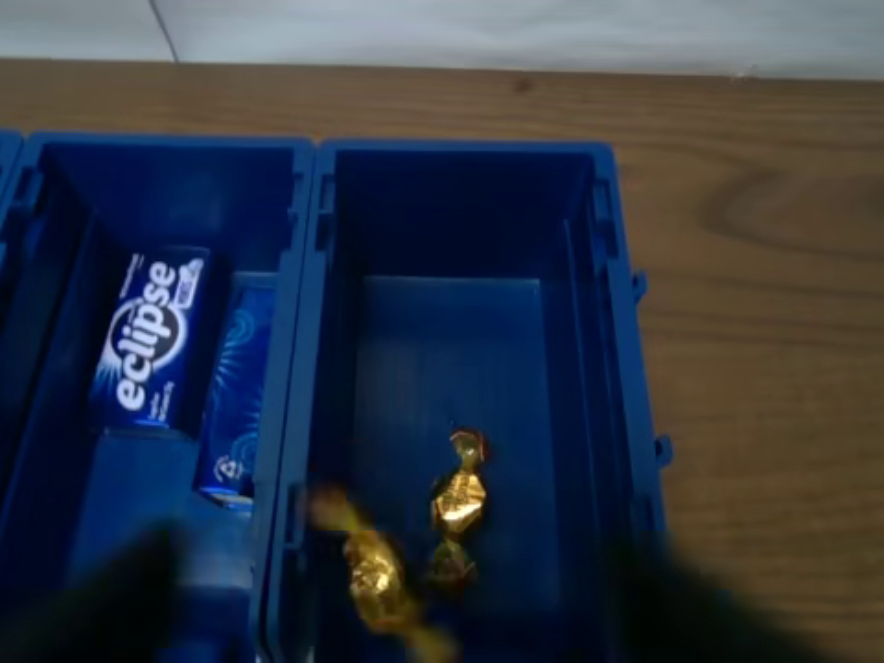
<question>Seen in this image, does the gripper lie left or right of the gold-wrapped candy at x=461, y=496?</question>
<answer>Left</answer>
<question>Reply with right or left: which side of the gold-wrapped candy is the blue mint box at x=240, y=376 on in the image?</question>
<answer>Left</answer>
<question>in the photo, does the blue mint box at x=240, y=376 have to go down or up to get to the gold-wrapped candy?</question>
<answer>Down</answer>
